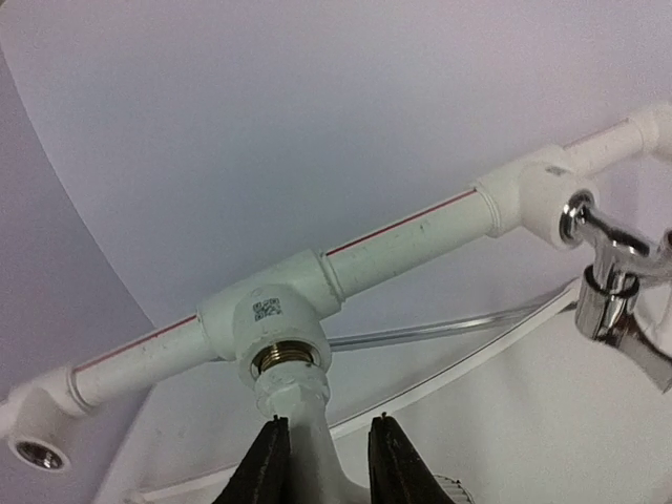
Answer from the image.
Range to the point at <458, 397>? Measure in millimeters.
About 491 mm.
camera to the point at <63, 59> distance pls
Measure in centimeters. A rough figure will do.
About 48 cm.
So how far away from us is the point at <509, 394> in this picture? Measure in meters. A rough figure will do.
About 0.46 m.
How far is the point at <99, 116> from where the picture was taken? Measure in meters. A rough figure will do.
About 0.54 m.
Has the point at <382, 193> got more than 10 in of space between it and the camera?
Yes.
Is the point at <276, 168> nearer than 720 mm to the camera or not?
Yes.
